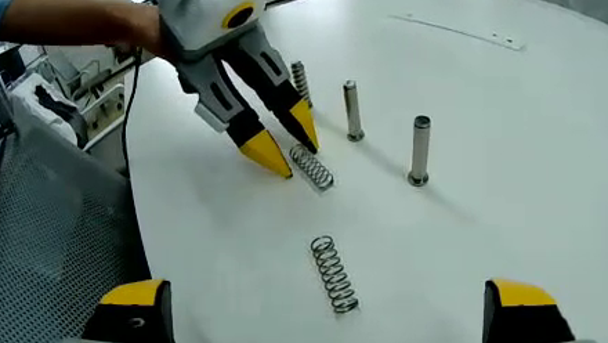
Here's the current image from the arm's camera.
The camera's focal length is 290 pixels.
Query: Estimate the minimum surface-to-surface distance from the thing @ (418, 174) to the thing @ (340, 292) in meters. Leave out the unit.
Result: 0.08
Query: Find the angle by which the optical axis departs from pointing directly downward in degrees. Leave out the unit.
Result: 47
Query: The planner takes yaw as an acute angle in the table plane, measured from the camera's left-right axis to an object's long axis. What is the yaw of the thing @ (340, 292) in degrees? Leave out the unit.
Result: 75
